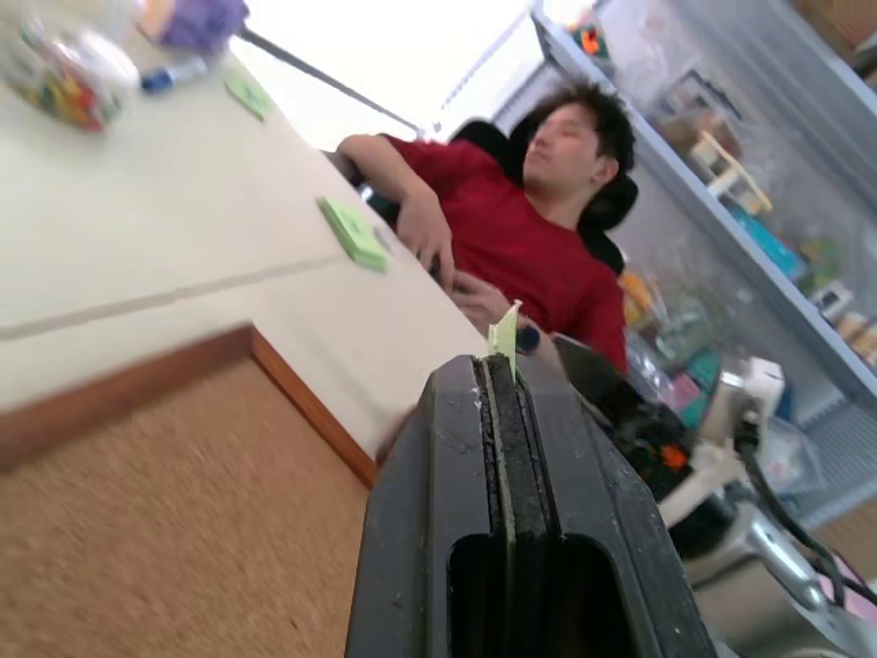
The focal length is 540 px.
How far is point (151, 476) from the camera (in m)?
0.204
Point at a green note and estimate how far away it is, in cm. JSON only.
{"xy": [354, 232], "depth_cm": 56.4}
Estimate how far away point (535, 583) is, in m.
0.061
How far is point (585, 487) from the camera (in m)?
0.064
